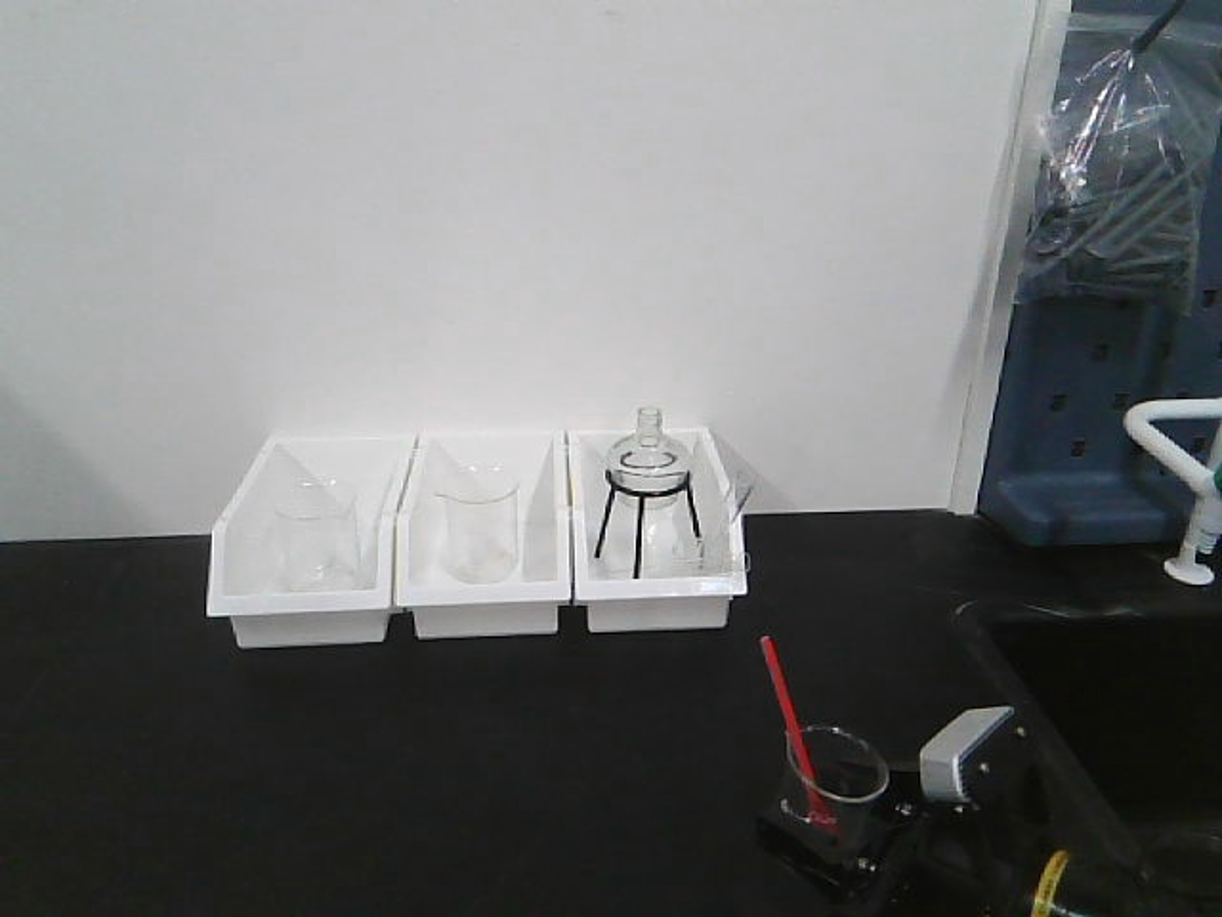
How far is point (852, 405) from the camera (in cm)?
102.6
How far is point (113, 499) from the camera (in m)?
1.017
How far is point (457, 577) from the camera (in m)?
0.963
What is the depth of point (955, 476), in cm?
107.2
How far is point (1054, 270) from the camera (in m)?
0.889
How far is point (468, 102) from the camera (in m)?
0.878
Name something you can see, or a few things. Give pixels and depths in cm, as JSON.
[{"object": "clear plastic bag", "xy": [1117, 201], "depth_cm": 87.5}, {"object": "blue pegboard drying rack", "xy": [1066, 469], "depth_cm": 105.7}, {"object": "clear round-bottom flask", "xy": [646, 470], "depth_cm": 90.2}, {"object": "white lab faucet", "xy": [1188, 568], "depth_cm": 94.7}, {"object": "black wire flask stand", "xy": [638, 520], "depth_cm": 103.7}]
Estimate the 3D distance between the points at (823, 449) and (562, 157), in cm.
42.3
